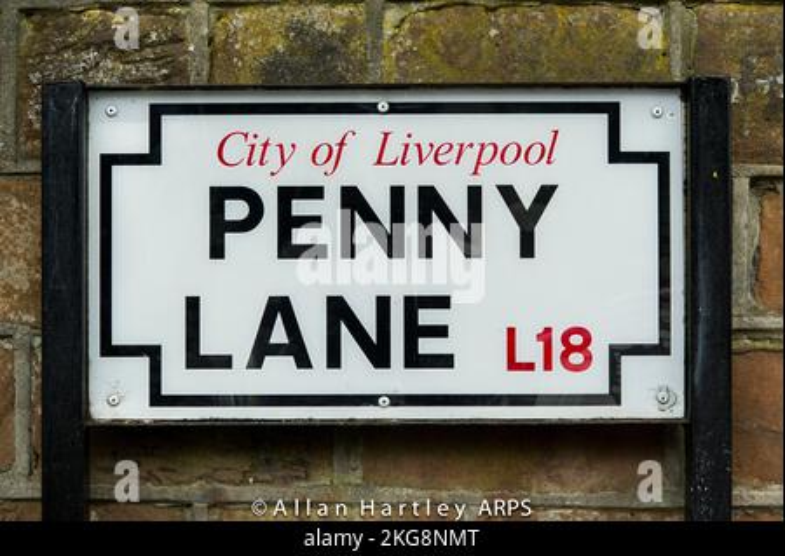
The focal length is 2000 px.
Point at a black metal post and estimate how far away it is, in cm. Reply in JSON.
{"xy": [707, 300], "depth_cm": 250.4}
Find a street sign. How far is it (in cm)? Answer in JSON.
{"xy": [386, 255], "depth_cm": 253.4}
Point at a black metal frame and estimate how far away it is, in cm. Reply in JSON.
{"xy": [702, 298], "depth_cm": 250.4}
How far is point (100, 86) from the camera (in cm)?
253.1
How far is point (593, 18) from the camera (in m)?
2.564
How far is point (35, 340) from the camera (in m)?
2.569
